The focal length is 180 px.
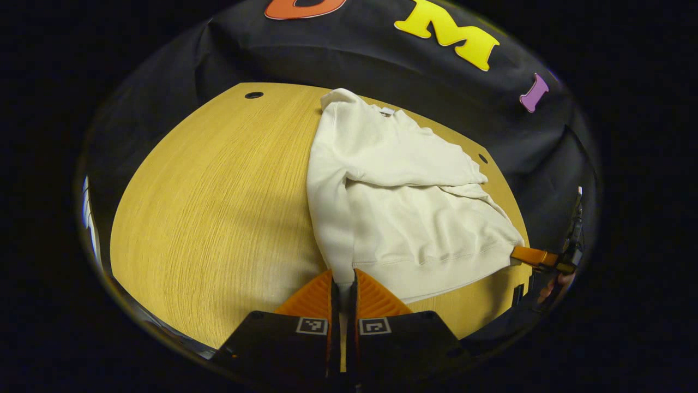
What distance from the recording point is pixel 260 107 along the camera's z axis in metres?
0.32

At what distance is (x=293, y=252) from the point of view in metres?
0.18

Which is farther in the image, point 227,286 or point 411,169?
point 411,169

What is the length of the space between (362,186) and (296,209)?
97mm

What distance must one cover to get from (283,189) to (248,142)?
0.14 metres

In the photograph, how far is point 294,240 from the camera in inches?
7.47

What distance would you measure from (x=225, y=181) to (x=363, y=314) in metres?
0.25

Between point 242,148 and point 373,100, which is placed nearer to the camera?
point 242,148

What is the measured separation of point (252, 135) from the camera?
27.2 cm

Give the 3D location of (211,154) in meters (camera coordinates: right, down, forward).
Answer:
(-0.237, -0.092, 0.225)

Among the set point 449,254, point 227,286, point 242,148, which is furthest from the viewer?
point 242,148

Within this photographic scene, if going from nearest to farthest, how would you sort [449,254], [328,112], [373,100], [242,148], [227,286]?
[227,286] → [449,254] → [242,148] → [328,112] → [373,100]

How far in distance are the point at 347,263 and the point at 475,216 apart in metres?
0.29

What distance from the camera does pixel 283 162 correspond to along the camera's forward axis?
0.25 metres

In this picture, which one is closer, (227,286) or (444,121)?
(227,286)

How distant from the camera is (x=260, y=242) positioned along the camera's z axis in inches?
6.95

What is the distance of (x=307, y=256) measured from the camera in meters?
0.18

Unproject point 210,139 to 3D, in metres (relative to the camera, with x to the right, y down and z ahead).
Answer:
(-0.264, -0.134, 0.239)

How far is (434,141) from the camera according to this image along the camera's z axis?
405mm

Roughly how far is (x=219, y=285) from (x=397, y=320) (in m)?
0.18

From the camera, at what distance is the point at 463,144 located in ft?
1.61

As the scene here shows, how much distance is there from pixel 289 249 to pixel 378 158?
21.3 cm

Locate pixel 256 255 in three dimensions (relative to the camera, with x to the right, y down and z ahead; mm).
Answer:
(-101, 68, 166)
